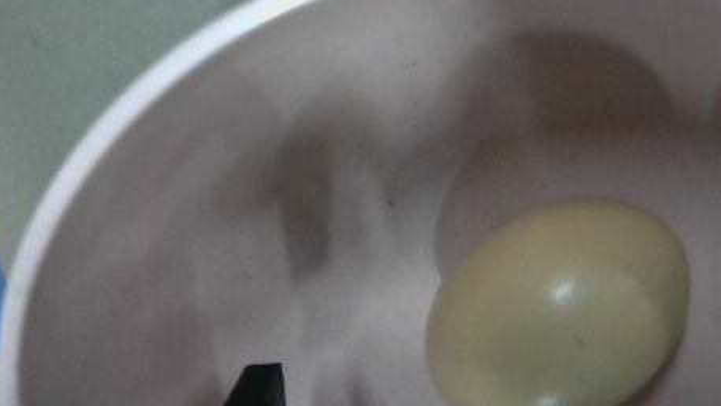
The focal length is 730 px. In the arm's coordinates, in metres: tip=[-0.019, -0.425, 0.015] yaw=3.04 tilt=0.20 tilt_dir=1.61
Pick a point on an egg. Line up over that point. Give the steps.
Egg: at (563, 311)
Spot straight below the gripper: (503, 380)
Offset right in the picture ≈ 0.010 m
Offset up in the picture ≈ 0.025 m
Picture right, in the arm's axes = (cos(yaw), sin(yaw)) = (cos(3.04), sin(3.04)) = (-0.995, 0.101)
Picture up, in the arm's axes = (-sin(yaw), cos(yaw)) = (-0.101, -0.995)
Move = offset right · picture right + offset up · picture up = 0.010 · (-0.995, 0.101) + 0.025 · (-0.101, -0.995) = (-0.012, -0.024) m
New position = tip + move = (-0.019, -0.425) + (-0.012, -0.024) = (-0.031, -0.449) m
Distance to move = √((-0.012)² + (-0.024)²) = 0.027 m
Lined up before the move (within 0.02 m)? 0.027 ≥ 0.02, so no
